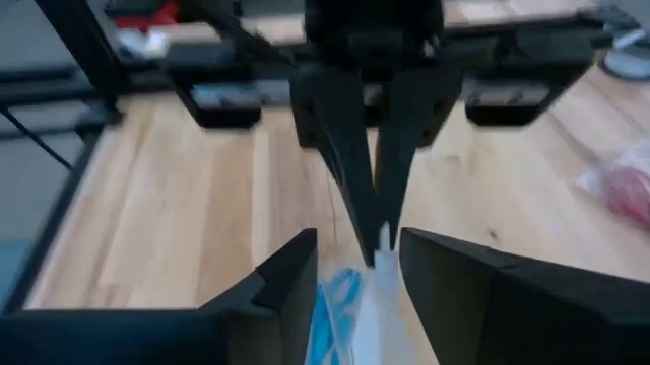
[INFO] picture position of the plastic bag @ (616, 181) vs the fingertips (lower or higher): higher
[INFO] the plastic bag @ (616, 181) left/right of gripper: right
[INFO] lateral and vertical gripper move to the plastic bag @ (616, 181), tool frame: 27.4 cm to the right and 5.4 cm down
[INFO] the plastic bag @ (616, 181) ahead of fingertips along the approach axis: 20.6 cm
